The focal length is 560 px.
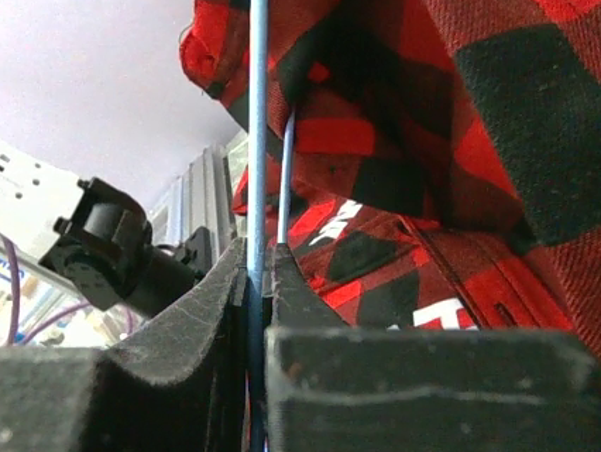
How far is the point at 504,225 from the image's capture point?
0.788 ft

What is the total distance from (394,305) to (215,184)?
446 mm

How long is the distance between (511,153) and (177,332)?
0.07 meters

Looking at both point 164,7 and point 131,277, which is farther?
point 164,7

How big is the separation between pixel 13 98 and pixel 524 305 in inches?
27.08

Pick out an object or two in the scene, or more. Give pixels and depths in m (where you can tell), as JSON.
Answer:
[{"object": "shirt", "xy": [471, 75], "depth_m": 0.109}, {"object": "wire", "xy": [258, 61]}]

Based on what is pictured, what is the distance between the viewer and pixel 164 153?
0.77m

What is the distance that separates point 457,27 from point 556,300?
0.14 m

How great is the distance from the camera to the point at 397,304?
0.28 metres

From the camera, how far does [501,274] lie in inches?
8.85

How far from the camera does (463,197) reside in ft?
0.81

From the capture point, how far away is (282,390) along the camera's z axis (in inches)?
1.33

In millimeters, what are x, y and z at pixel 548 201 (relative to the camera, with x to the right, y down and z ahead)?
(48, -5, 108)

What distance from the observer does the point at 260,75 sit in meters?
0.12

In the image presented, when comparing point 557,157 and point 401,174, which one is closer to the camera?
point 557,157

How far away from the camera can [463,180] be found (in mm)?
243

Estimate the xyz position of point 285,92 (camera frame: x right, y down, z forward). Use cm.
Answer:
(-0.5, -4.6, 18.9)

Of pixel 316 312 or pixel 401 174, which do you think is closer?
pixel 316 312
